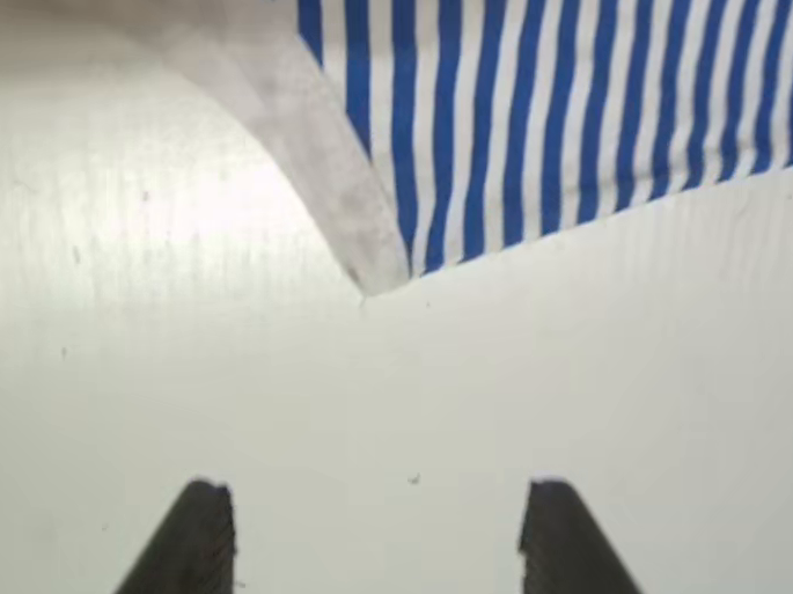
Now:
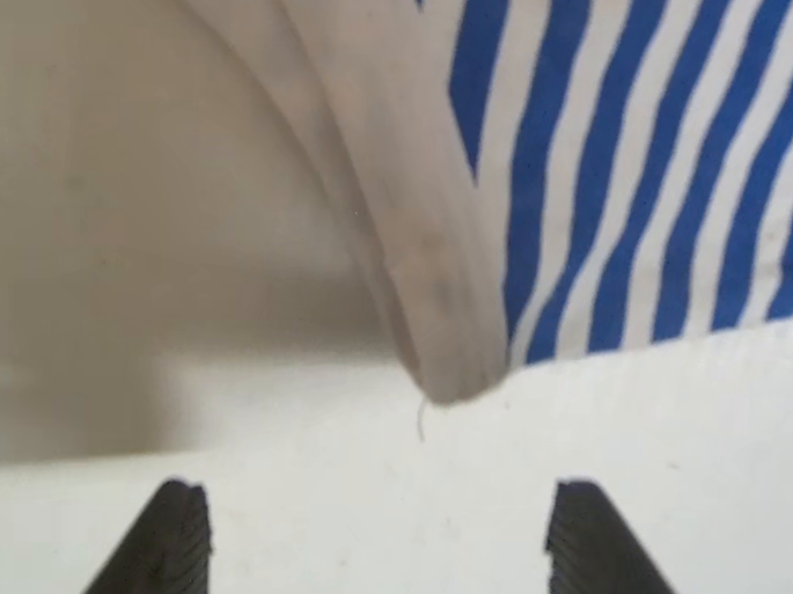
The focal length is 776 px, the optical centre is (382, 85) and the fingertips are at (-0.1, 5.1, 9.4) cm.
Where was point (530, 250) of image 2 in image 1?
[412, 198]
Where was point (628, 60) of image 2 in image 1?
[447, 80]
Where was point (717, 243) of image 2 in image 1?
[534, 179]
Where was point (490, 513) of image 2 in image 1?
[430, 378]
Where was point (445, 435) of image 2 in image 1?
[385, 321]
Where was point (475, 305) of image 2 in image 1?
[384, 238]
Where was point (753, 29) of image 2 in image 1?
[520, 50]
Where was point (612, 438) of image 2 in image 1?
[500, 316]
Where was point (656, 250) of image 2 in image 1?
[496, 188]
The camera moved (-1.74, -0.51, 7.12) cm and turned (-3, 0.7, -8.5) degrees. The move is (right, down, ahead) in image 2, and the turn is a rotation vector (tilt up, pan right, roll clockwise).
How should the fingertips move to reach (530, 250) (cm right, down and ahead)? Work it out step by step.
Same point in image 1: (412, 198)
Lens distortion: small
Corrected for the turn = (412, 198) rotated by (3, -0.7, 8.5) degrees = (388, 159)
Shift in x = 388 - 530 = -142 px
Pixels from centre = 388 - 382 = 6 px
Depth = (focal length · move right - pixels from centre · move ahead) / shift = (776 · (-1.74) - 6 · 7.12) / (-142) = (-1350.24 - 42.72) / (-142) = -1392.96 / (-142) = 9.8 cm
Right of the camera ≈ 1.9 cm
Down from the camera ≈ 1.9 cm
Offset = (right, down, depth) - fingertips = (1.9, 1.9, 9.8) - (-0.1, 5.1, 9.4) = (2.0, -3.2, 0.4) cm
Would the fingertips close on that exact spot? no
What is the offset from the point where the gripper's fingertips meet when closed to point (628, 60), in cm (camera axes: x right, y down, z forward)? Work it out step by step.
Same point in image 1: (447, 80)
Lens distortion: small
Corrected for the turn = (447, 80) rotated by (3, -0.7, 8.5) degrees = (441, 48)
Shift in x = 441 - 628 = -187 px
Pixels from centre = 441 - 382 = 59 px
Depth = (focal length · move right - pixels from centre · move ahead) / shift = (776 · (-1.74) - 59 · 7.12) / (-187) = (-1350.24 - 420.08) / (-187) = -1770.32 / (-187) = 9.5 cm
Right of the camera = (x - centre x) · depth / focal length = (628 - 382) · 9.5 / 776 = 3.0 cm
Down from the camera = (y - centre y) · depth / focal length = (60 - 85) · 9.5 / 776 = -0.3 cm
Offset = (right, down, depth) - fingertips = (3.0, -0.3, 9.5) - (-0.1, 5.1, 9.4) = (3.1, -5.4, 0.1) cm
Would the fingertips close on that exact spot? no
